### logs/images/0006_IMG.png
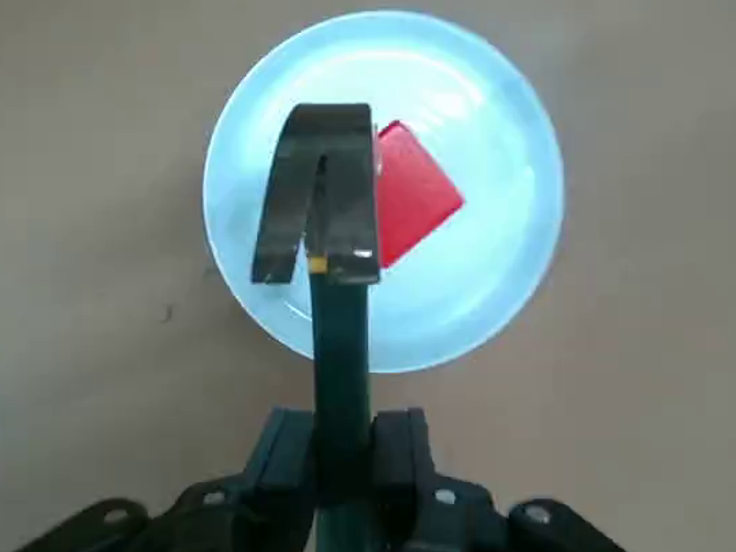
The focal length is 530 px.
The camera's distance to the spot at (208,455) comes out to 12.4 inches.
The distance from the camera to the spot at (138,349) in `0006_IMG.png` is 11.9 inches.
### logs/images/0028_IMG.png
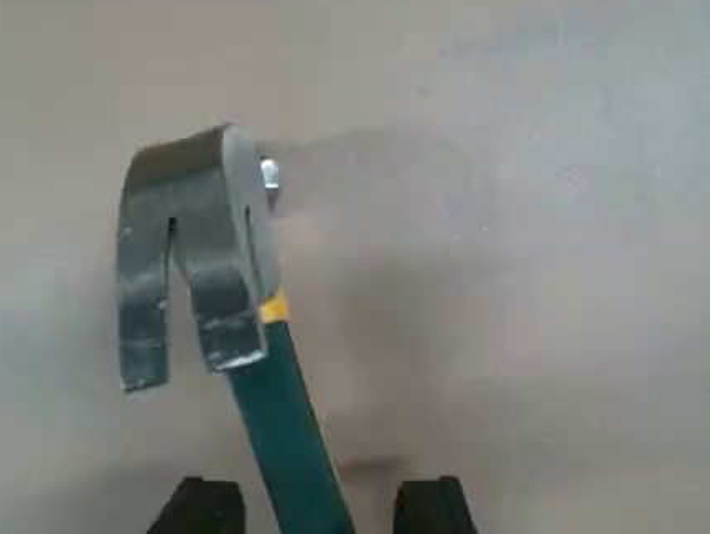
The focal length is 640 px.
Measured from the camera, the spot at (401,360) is 7.7 inches away.
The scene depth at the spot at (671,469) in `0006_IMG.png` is 13.1 inches.
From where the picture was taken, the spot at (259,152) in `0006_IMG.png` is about 10.8 inches away.
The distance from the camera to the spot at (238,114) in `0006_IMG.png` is 10.3 inches.
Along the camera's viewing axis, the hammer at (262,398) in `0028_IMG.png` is 5.7 inches out.
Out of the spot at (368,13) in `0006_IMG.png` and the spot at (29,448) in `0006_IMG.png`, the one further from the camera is the spot at (29,448) in `0006_IMG.png`.
